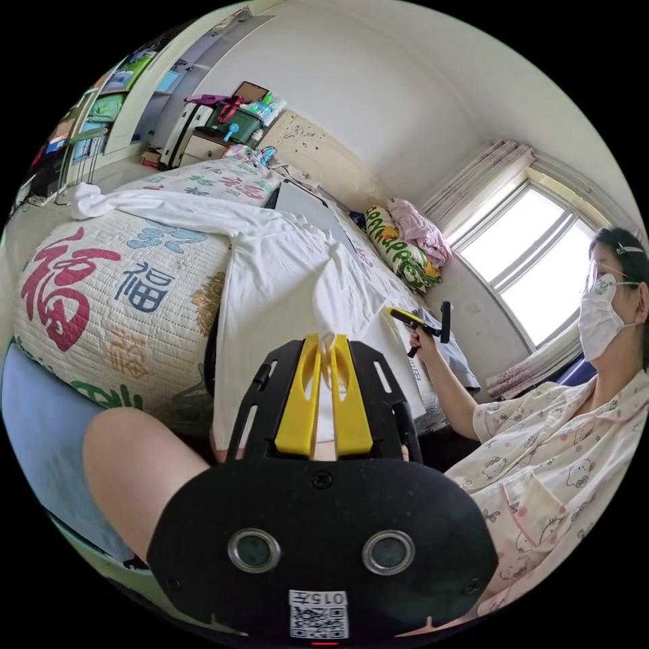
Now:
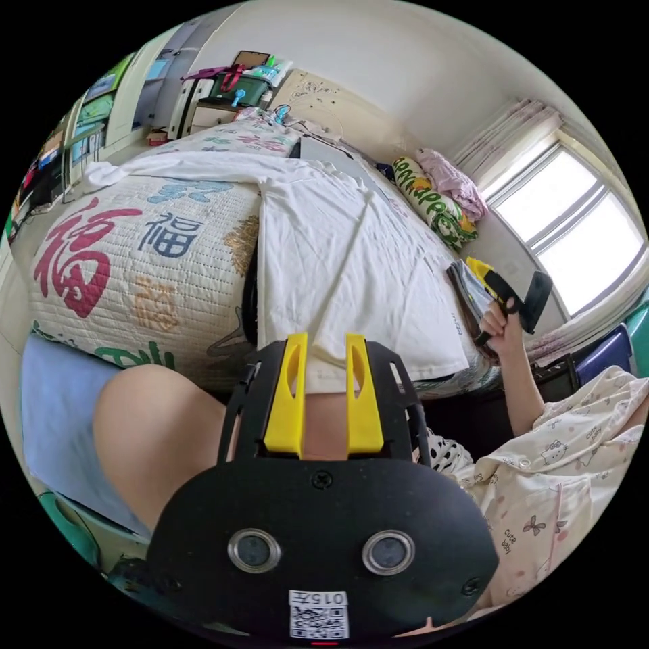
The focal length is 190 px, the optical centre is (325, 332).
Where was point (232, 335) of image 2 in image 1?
[195, 388]
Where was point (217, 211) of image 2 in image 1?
[188, 265]
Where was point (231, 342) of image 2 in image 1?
[194, 393]
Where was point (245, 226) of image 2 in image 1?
[213, 283]
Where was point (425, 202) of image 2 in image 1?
[392, 250]
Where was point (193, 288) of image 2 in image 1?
[161, 343]
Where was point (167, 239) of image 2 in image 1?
[141, 292]
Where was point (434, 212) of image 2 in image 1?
[399, 260]
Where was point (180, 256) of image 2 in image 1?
[152, 312]
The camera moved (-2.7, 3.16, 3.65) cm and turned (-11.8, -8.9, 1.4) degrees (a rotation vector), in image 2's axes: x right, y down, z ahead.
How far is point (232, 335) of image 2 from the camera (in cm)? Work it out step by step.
In image 1: (195, 388)
Lens distortion: too large to triangulate
Estimated depth ≈ 26.0 cm
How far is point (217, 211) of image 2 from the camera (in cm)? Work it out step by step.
In image 1: (188, 265)
Lens distortion: too large to triangulate
Estimated depth ≈ 27.6 cm
